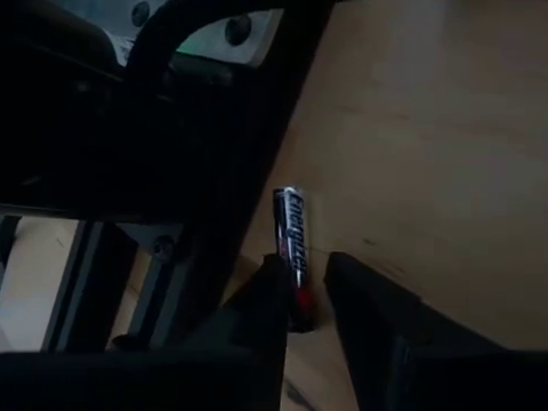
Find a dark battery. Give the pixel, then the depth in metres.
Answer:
(292, 234), 0.110 metres

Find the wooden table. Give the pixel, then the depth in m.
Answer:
(475,136), 0.086 m

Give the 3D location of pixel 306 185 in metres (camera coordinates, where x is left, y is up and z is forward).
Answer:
(-0.010, 0.006, 0.111)

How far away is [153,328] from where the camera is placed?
0.133 meters

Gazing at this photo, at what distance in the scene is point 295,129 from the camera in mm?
116

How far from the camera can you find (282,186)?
0.116 m

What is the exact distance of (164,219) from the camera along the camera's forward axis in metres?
0.097

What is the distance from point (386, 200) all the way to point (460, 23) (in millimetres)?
46

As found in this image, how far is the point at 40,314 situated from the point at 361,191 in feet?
0.662

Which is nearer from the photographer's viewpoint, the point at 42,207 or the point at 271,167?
the point at 42,207

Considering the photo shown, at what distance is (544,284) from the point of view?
0.076 m

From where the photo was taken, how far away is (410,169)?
0.094 metres

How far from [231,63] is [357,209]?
5.5 cm

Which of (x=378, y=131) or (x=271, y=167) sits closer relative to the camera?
(x=378, y=131)

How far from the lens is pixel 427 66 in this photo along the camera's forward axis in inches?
3.68

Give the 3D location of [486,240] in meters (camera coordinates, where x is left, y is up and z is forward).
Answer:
(-0.048, -0.008, 0.083)

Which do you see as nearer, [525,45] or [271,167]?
[525,45]

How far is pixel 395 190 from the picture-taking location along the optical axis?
96mm
